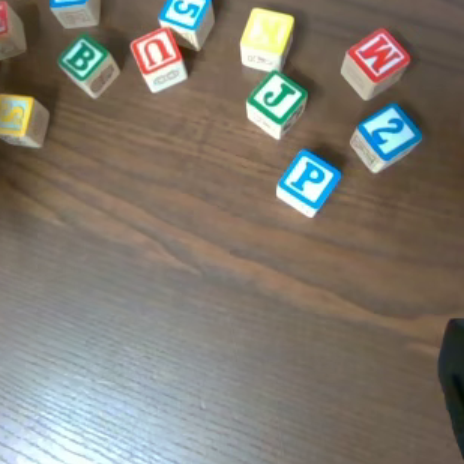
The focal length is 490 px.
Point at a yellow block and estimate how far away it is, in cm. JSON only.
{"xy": [266, 36], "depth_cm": 33.4}
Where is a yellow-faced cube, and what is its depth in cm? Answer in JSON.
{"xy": [20, 116], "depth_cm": 35.3}
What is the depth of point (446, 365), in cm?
9.3
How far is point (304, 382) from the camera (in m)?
0.313
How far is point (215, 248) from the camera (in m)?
0.340
